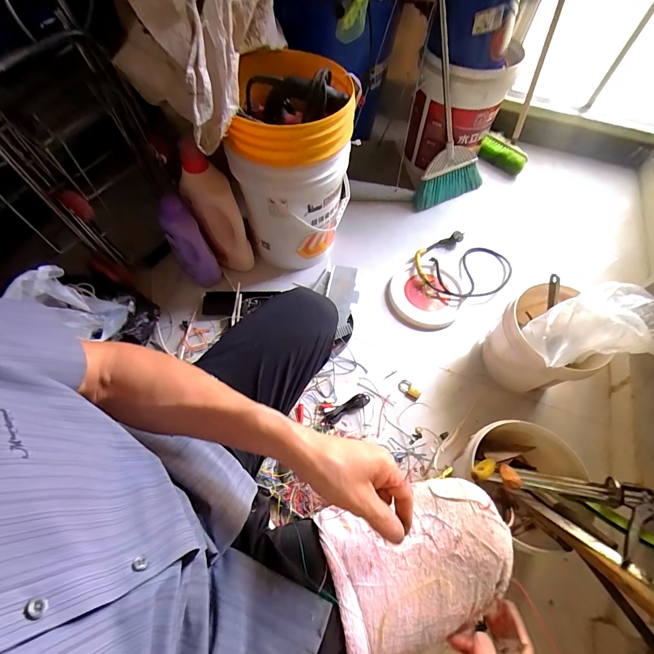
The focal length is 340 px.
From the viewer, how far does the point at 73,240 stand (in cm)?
80.9

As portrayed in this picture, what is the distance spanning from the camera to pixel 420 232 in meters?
1.265

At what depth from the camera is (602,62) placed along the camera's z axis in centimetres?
120.2

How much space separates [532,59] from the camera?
1.302 meters

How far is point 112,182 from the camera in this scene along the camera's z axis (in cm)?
79.6

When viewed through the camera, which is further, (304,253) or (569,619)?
(304,253)

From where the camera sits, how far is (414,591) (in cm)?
36.2

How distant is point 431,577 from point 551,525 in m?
0.395

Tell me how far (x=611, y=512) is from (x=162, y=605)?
72.8 centimetres

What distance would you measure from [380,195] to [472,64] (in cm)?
44.2

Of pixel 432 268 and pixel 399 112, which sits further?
pixel 399 112

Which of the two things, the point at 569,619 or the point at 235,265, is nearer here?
the point at 569,619

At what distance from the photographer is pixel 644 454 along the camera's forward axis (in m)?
0.809

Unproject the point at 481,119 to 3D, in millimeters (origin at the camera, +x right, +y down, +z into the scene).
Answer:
(503, -678, 1119)

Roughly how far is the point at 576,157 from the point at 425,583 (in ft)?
6.155

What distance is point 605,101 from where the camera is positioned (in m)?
1.313

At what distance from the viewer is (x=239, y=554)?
36.0 cm

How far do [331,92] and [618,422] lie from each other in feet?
3.483

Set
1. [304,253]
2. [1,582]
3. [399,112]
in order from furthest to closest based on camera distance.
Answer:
1. [399,112]
2. [304,253]
3. [1,582]

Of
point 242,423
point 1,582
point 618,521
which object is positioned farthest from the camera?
point 618,521

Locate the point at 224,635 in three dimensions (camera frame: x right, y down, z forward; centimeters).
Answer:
(-9.6, 28.8, 32.1)

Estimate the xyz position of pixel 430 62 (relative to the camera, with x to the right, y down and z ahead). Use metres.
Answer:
(0.316, -0.810, 1.050)

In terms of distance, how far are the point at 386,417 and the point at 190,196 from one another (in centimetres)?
75.4
